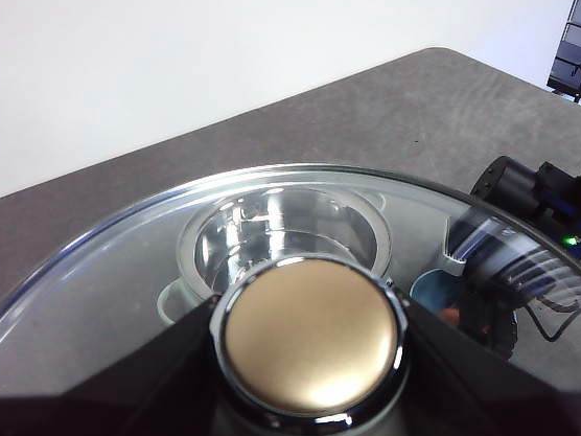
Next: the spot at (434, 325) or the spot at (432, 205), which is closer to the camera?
the spot at (434, 325)
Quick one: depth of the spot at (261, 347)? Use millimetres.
96mm
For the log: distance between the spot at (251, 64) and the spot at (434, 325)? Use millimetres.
892mm
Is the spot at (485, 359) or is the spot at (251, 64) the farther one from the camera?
the spot at (251, 64)
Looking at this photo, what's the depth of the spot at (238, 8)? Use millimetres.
850mm
